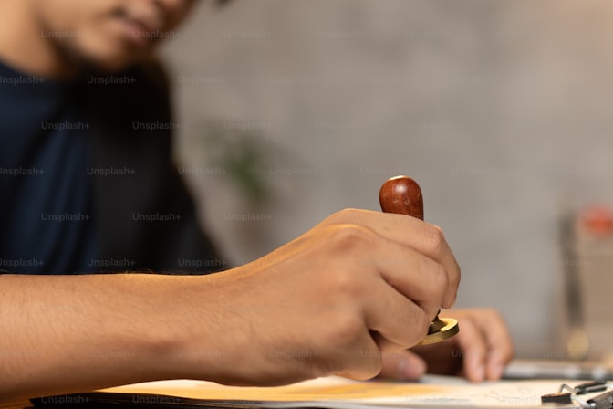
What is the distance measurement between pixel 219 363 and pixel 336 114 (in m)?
2.55

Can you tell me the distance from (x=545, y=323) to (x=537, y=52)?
1.00 meters

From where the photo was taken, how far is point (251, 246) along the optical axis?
3073 mm

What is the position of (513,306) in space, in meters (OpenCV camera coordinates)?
(0.76, 0.38, 2.85)

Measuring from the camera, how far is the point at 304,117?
307 centimetres

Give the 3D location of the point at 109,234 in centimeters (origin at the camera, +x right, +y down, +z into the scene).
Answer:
(-39, 6, 154)

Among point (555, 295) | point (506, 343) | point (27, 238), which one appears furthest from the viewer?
point (555, 295)

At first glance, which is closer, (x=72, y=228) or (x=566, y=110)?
(x=72, y=228)

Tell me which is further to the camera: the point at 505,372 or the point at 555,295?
the point at 555,295

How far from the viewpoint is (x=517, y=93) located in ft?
9.41

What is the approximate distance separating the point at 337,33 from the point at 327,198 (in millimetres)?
650

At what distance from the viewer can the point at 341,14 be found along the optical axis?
303 cm

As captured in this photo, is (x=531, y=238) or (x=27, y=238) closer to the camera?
(x=27, y=238)

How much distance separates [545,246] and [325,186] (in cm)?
86

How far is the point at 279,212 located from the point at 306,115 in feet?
1.30

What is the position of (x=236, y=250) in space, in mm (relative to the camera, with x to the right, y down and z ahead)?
(-273, 180, 3066)

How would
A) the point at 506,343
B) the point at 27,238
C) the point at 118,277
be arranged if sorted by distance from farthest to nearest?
the point at 27,238, the point at 506,343, the point at 118,277

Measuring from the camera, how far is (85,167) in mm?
1586

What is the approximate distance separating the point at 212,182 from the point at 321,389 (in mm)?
2508

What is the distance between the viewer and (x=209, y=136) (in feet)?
10.0

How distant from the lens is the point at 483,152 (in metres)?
2.89

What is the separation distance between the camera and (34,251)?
1.51 meters

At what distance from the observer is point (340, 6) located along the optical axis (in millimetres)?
3031
